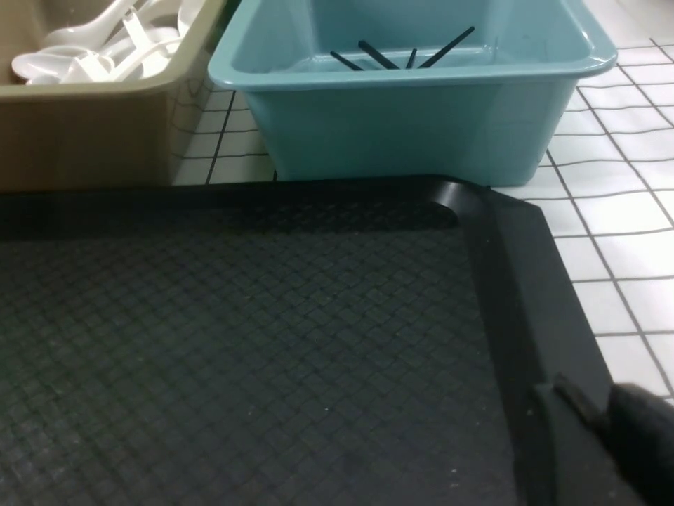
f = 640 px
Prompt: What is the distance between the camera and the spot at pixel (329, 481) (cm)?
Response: 26.1 cm

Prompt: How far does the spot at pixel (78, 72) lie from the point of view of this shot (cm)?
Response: 55.4 cm

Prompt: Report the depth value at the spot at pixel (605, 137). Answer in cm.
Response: 47.5 cm

